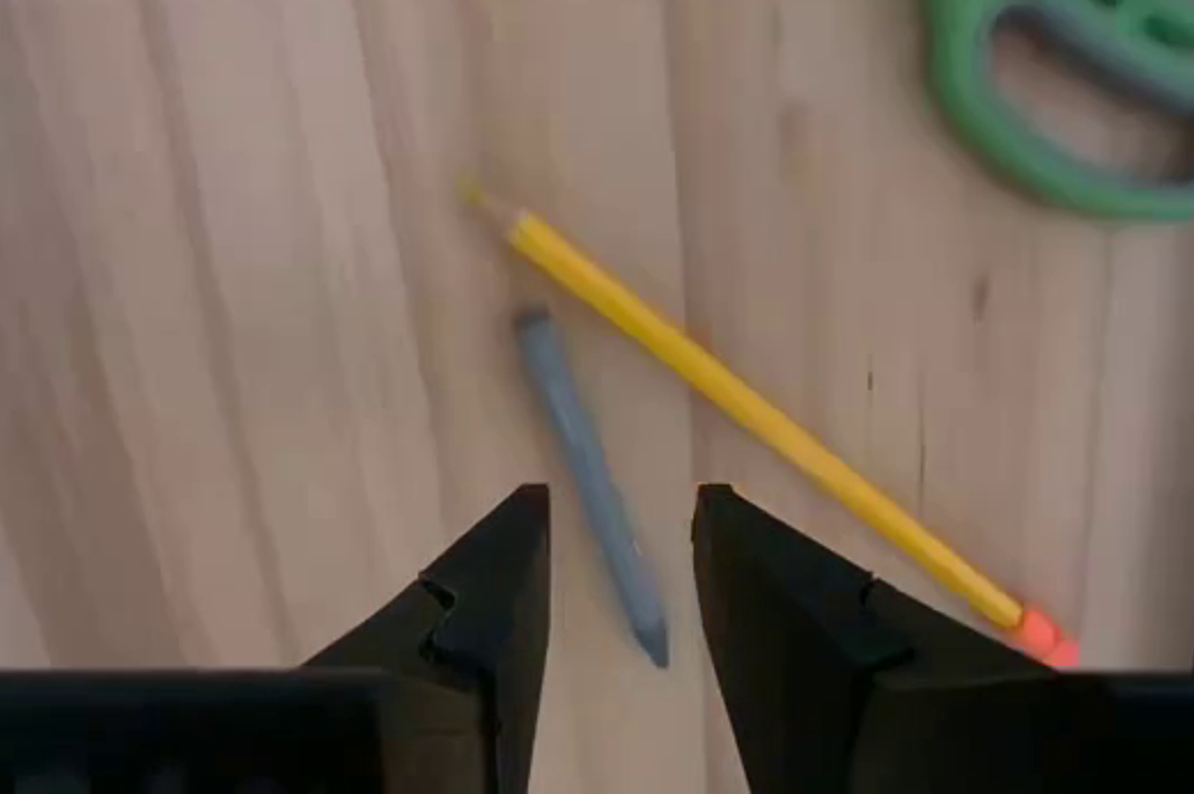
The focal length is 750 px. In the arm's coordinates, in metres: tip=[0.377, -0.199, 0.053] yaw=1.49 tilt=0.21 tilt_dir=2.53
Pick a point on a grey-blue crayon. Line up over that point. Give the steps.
Grey-blue crayon: at (543, 347)
Spot straight below the gripper: (583, 429)
Error right in the image ≈ -0.008 m
Error up in the image ≈ 0.017 m
Image right, in the arm's axes = (cos(yaw), sin(yaw)) = (cos(1.49), sin(1.49)) = (0.081, 0.997)
Image up, in the arm's axes = (-sin(yaw), cos(yaw)) = (-0.997, 0.081)
Move = error right * image right + error up * image up = -0.008 * (0.081, 0.997) + 0.017 * (-0.997, 0.081) = (-0.018, -0.007) m
Goal = tip + move = (0.377, -0.199) + (-0.018, -0.007) = (0.359, -0.206) m
Length of the move = sqrt((-0.018)^2 + (-0.007)^2) = 0.019 m
Lined up before moving (within 0.02 m)? 0.019 < 0.02, so yes
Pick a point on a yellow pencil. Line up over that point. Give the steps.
Yellow pencil: at (531, 235)
Spot straight below the gripper: (583, 429)
Error right in the image ≈ -0.011 m
Error up in the image ≈ 0.040 m
Image right, in the arm's axes = (cos(yaw), sin(yaw)) = (cos(1.49), sin(1.49)) = (0.081, 0.997)
Image up, in the arm's axes = (-sin(yaw), cos(yaw)) = (-0.997, 0.081)
Move = error right * image right + error up * image up = -0.011 * (0.081, 0.997) + 0.040 * (-0.997, 0.081) = (-0.041, -0.008) m
Goal = tip + move = (0.377, -0.199) + (-0.041, -0.008) = (0.336, -0.207) m
Length of the move = sqrt((-0.041)^2 + (-0.008)^2) = 0.042 m
Lined up before moving (within 0.02 m)? 0.042 >= 0.02, so no
